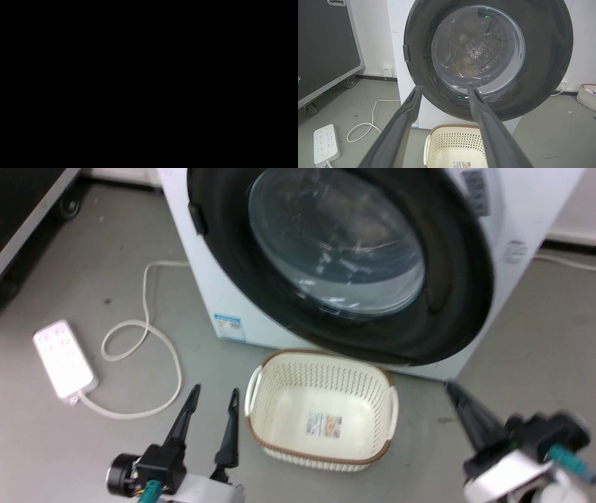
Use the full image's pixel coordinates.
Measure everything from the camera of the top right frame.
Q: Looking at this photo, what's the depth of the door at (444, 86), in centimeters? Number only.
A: 49.2
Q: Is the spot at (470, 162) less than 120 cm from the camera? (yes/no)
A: yes
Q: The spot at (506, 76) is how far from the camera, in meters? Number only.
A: 0.449
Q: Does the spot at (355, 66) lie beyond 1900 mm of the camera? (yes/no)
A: no
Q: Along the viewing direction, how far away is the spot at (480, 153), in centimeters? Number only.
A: 56.1
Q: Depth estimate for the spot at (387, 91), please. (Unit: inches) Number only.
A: 40.4
